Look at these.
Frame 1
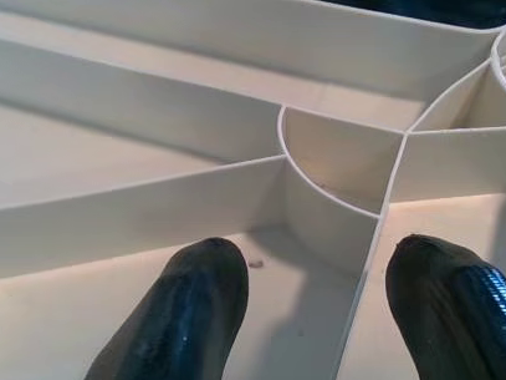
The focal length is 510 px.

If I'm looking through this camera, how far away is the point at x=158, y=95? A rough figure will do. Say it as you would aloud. one hundred sixty-nine millimetres
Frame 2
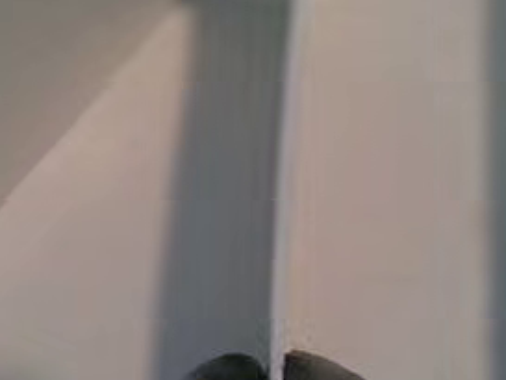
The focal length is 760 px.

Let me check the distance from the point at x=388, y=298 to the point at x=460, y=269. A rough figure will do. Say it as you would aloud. thirteen millimetres
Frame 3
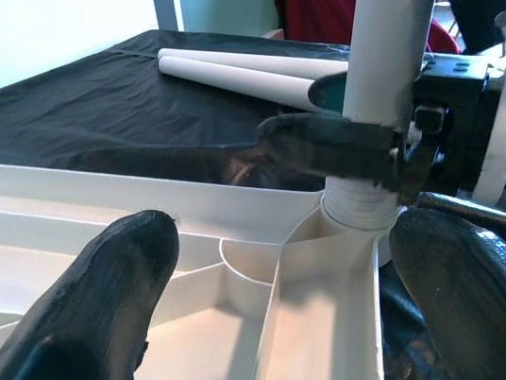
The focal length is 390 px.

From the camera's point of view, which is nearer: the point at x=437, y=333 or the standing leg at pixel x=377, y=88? the point at x=437, y=333
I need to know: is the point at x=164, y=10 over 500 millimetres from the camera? yep
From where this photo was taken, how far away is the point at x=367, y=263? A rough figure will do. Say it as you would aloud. two hundred twenty millimetres
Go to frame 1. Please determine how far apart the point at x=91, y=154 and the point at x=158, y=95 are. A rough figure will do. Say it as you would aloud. thirty-five millimetres
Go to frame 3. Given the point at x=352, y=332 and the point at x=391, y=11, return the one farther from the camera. the point at x=352, y=332
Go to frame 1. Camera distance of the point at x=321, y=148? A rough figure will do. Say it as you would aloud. one hundred fifty millimetres
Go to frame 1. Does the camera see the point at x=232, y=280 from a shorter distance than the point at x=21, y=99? yep
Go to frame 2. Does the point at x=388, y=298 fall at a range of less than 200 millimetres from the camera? yep
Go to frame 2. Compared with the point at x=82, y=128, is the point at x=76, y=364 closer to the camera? yep
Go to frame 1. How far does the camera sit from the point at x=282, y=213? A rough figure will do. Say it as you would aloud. one hundred forty-eight millimetres
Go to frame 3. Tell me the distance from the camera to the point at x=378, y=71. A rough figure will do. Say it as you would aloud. one hundred sixty-six millimetres
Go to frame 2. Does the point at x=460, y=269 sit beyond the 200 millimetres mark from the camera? nope
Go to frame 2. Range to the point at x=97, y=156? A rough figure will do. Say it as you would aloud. one hundred forty-four millimetres
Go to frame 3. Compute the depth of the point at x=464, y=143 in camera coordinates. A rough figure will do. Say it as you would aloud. one hundred fifty-six millimetres
